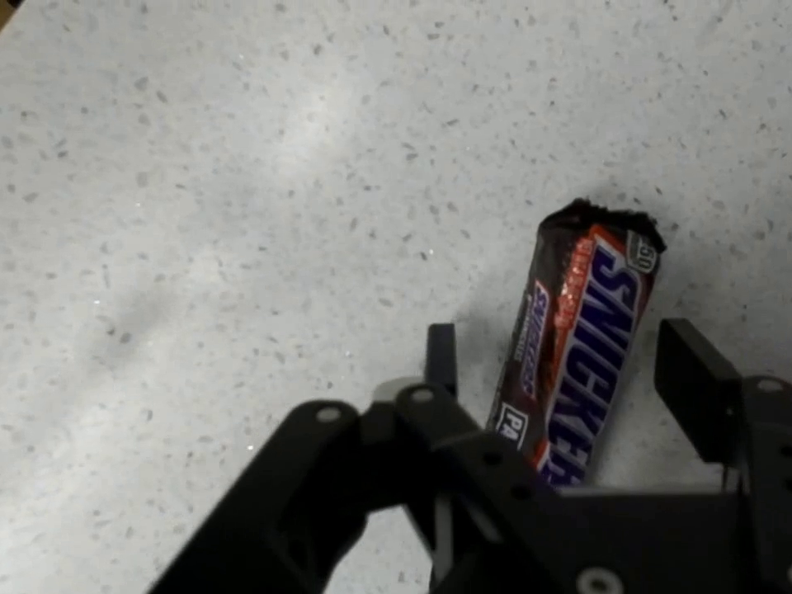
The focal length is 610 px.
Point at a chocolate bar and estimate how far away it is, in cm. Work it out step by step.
Pixel: (587, 329)
Endpoints: (515, 323), (627, 358)
Size in the image = √((627 − 515)² + (358 − 323)²) = 117 px
Actual size ≈ 3.0 cm
Distance = focal length × actual size / size in the image = 610 × 3.0 / 117 = 15.6 cm
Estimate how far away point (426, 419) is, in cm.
11.5
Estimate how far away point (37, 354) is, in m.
0.175
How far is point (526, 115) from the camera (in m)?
0.181
